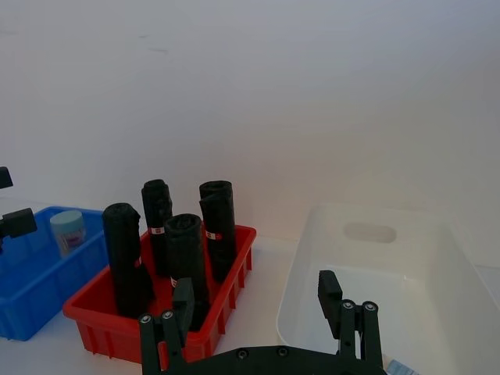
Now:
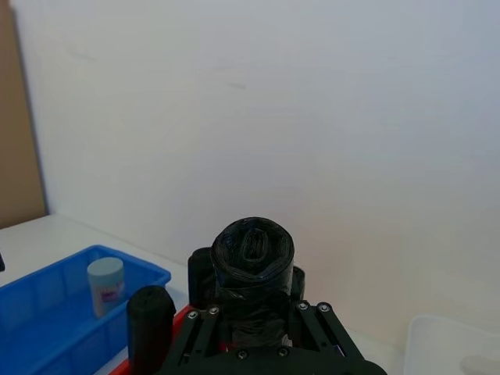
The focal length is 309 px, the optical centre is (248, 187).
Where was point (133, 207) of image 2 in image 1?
[78, 173]
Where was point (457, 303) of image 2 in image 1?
[342, 198]
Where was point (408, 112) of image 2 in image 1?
[293, 62]
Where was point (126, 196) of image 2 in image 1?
[68, 164]
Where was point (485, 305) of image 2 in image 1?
[358, 195]
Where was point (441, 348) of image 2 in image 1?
[330, 224]
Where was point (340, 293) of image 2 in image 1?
[264, 210]
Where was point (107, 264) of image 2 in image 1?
[68, 215]
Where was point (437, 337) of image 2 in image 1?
[327, 217]
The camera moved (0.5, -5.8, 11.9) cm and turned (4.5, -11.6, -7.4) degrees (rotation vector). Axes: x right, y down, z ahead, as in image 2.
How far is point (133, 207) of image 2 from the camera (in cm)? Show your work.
In image 1: (78, 173)
Lens distortion: small
With the camera's turn undone = (78, 173) rotated by (-4.5, 11.6, 7.4) degrees = (154, 181)
Parallax in y = 181 - 207 = -26 px
Pixels from centre = 181 - 187 = -6 px
Depth = (focal length * move down - pixels from centre * move ahead) / parallax = (309 * (-5.8) - (-6) * 11.9) / (-26) = (-1792.2 - (-71.4)) / (-26) = -1720.8 / (-26) = 66.2 cm
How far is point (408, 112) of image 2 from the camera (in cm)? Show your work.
In image 1: (293, 62)
Lens distortion: small
With the camera's turn undone = (293, 62) rotated by (-4.5, 11.6, 7.4) degrees = (372, 94)
Parallax in x = 372 - 408 = -36 px
Pixels from centre = 372 - 248 = 124 px
Depth = (focal length * move right - pixels from centre * move ahead) / parallax = (309 * 0.5 - 124 * 11.9) / (-36) = (154.5 - 1475.6) / (-36) = -1321.1 / (-36) = 36.7 cm
